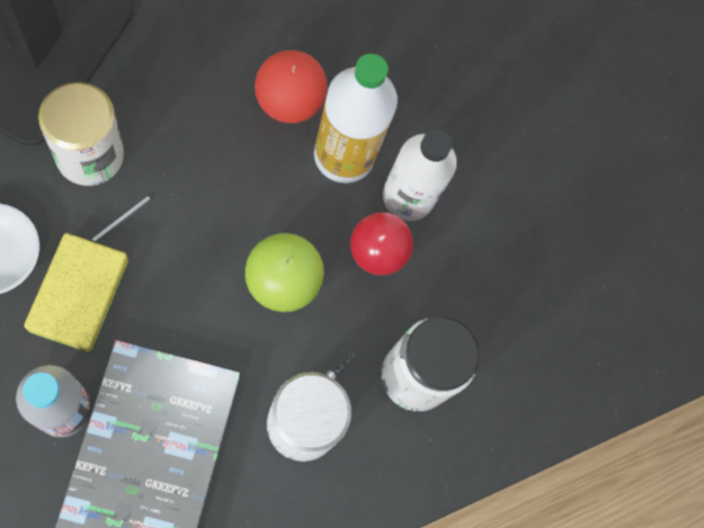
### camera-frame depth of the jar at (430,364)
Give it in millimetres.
approximately 897 mm

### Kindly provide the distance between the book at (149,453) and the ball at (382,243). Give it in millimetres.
approximately 316 mm

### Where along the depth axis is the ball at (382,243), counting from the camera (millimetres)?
approximately 996 mm

